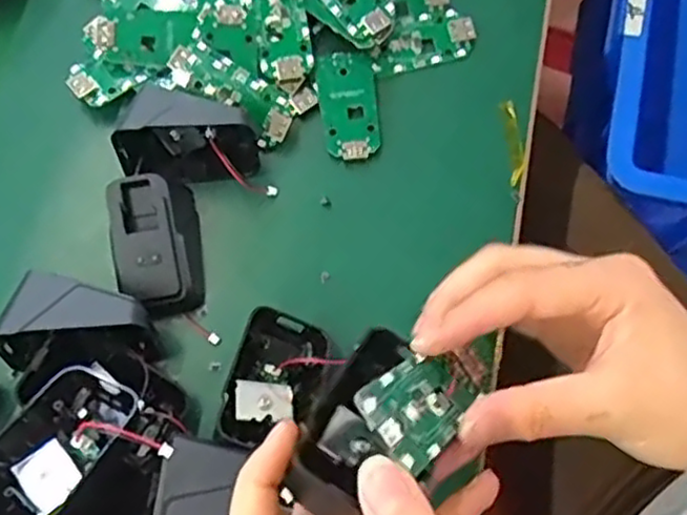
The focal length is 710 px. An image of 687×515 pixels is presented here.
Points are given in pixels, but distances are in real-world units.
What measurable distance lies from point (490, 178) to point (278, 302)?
0.13m

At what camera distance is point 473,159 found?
38.7cm

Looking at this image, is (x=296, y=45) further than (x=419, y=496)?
Yes

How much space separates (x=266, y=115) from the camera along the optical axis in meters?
0.38

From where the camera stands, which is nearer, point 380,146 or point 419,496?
point 419,496

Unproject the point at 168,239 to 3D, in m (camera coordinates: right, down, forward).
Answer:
(-0.084, -0.009, 0.343)

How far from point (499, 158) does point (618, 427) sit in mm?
175

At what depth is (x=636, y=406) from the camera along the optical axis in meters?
0.25

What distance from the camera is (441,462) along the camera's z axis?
0.25 metres

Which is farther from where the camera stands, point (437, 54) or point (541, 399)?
point (437, 54)

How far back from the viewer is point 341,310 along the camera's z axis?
36.4 cm

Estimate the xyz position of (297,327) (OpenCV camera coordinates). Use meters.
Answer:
(-0.022, 0.034, 0.346)

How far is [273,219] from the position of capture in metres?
0.37

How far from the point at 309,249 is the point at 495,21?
171 millimetres

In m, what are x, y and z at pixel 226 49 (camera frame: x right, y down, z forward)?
(-0.063, -0.111, 0.380)

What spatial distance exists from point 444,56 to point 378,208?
9.8cm

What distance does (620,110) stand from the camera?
0.52m

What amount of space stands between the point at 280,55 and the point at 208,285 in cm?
13.0

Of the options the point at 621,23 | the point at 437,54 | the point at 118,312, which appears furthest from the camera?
the point at 621,23

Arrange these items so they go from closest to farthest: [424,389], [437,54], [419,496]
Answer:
[419,496], [424,389], [437,54]

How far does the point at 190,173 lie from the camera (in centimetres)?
37.9

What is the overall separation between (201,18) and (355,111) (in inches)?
3.78

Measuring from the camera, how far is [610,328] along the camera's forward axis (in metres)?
0.26
